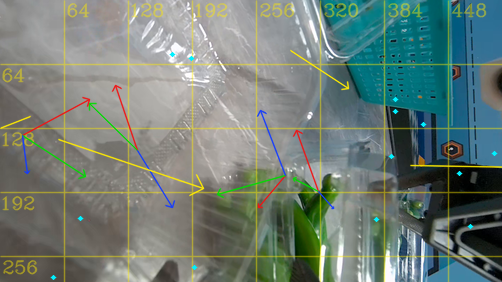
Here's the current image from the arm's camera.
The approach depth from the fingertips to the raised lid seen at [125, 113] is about 3.5 cm.
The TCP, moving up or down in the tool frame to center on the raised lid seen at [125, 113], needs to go 5.0 cm up.
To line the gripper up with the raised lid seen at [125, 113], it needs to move 4.9 cm to the left.
